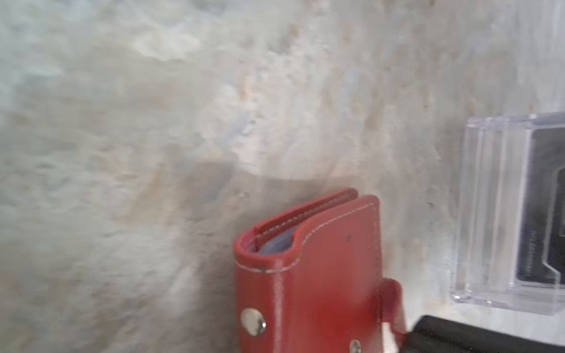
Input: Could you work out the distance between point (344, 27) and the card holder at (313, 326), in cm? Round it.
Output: It's about 10 cm.
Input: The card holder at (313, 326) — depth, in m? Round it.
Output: Close to 0.09 m.
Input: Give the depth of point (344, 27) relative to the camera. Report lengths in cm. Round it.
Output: Maybe 13 cm.
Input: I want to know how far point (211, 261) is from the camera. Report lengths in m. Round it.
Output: I'd estimate 0.09 m.
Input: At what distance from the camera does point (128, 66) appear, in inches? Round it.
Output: 3 in.
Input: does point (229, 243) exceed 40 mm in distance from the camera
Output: yep
